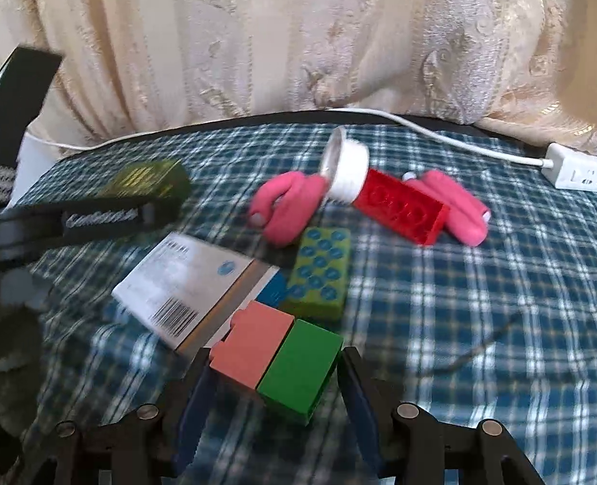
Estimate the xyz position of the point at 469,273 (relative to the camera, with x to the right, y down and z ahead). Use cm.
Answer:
(11.4, 1.7, 17.3)

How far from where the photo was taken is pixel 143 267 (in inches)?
6.97

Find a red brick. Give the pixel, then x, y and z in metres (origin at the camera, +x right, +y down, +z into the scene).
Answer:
(403, 210), at (0.071, -0.023, 0.192)

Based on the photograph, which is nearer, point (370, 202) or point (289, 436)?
point (289, 436)

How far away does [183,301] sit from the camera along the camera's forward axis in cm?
14.8

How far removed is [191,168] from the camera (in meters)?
0.32

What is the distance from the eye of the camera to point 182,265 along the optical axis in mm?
169

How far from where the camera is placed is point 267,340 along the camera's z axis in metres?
0.10

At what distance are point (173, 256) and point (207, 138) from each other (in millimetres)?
266

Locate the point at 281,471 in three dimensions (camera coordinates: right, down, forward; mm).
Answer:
(-6, 102, 104)

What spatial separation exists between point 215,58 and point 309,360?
0.42 m

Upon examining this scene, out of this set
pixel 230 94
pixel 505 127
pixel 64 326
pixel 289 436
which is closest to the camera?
pixel 289 436

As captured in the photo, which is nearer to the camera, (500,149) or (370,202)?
(370,202)

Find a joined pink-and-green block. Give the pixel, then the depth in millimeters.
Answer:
[276,362], 94 millimeters

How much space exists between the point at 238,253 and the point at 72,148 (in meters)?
0.58

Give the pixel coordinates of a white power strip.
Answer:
[589, 171]

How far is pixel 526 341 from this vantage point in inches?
5.14

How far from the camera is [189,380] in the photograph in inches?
3.23

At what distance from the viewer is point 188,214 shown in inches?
10.04

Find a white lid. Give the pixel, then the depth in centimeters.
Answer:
(344,169), 19.7 centimeters

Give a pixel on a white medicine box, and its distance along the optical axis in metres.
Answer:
[192,290], 0.153 metres

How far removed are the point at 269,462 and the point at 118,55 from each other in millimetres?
561
